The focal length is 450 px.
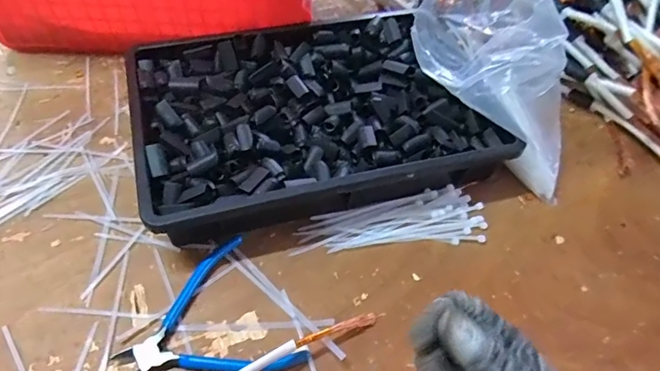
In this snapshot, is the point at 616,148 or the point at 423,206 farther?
the point at 616,148

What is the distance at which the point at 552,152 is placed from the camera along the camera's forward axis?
474 millimetres

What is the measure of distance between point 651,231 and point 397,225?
265 mm

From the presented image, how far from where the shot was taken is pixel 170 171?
0.42 m

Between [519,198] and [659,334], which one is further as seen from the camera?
[519,198]

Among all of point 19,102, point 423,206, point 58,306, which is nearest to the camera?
point 58,306

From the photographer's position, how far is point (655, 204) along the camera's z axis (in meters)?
0.50

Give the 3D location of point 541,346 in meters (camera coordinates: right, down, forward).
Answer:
(0.185, 0.141, 0.398)

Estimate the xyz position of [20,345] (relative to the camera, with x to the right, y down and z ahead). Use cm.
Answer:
(-25.4, 13.1, 36.1)

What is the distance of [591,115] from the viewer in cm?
57.4

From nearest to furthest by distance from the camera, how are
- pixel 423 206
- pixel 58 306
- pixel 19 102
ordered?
pixel 58 306
pixel 423 206
pixel 19 102

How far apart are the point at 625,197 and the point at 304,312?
36.7cm

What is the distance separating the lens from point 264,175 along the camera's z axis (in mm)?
427

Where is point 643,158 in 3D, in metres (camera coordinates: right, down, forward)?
(0.356, -0.030, 0.530)

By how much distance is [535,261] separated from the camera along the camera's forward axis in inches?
17.59

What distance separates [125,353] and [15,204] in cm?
19.9

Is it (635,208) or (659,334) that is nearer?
(659,334)

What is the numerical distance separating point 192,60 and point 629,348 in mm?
514

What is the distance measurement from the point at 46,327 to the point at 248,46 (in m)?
0.35

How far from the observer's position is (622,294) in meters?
0.43

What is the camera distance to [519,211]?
48.0cm

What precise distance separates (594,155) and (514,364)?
36.5 cm

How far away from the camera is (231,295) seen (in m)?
0.40
